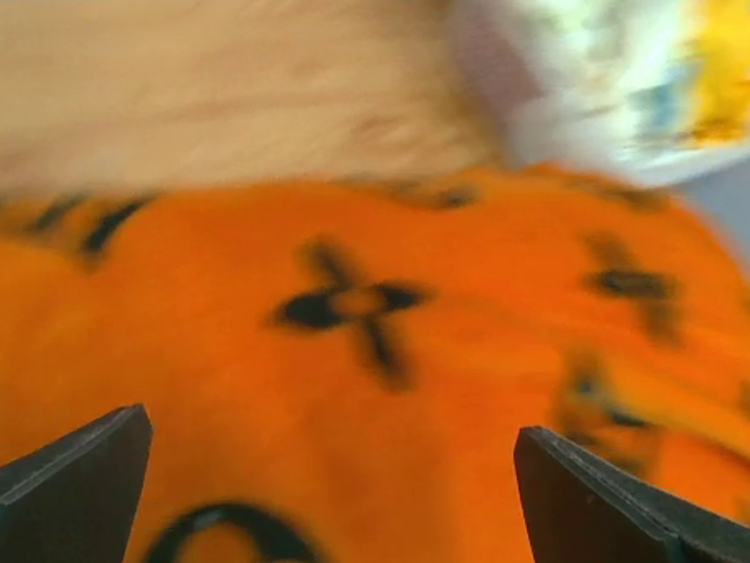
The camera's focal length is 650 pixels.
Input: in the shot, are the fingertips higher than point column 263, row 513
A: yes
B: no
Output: A
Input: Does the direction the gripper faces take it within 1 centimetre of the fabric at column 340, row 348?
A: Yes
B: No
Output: B
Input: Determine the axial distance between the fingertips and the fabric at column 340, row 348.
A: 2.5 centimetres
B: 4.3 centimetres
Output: B
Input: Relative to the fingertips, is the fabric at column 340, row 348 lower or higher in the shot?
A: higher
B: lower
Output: A
